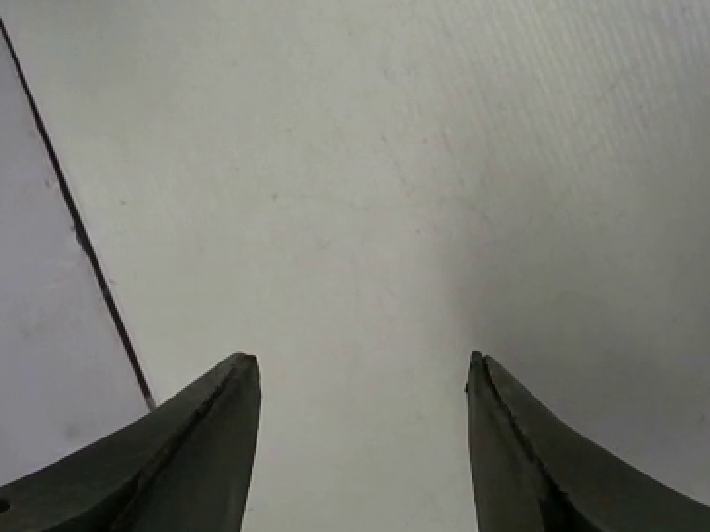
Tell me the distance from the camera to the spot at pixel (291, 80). Approx. 31.7cm.
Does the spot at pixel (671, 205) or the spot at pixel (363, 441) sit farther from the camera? The spot at pixel (363, 441).
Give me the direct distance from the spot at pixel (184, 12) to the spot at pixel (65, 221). Approx. 14.4cm.
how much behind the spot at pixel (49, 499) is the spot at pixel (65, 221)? Approx. 34.3cm.
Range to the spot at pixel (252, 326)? Approx. 36.3cm.
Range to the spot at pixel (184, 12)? Approx. 34.1cm.
